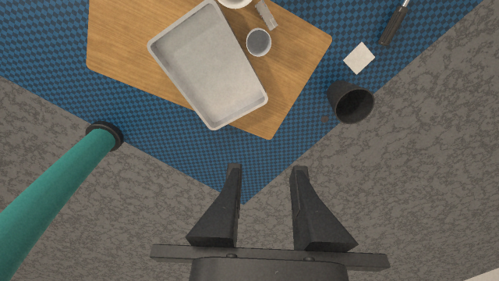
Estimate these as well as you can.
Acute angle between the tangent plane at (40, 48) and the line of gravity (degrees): 90
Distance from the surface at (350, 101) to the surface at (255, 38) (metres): 0.28
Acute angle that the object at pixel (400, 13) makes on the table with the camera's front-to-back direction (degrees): 16
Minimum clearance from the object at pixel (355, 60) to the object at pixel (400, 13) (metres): 0.02
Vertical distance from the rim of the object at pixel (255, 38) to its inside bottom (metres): 0.06
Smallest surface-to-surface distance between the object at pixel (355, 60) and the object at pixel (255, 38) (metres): 0.19
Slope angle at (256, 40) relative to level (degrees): 0
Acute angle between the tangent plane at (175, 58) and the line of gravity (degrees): 90
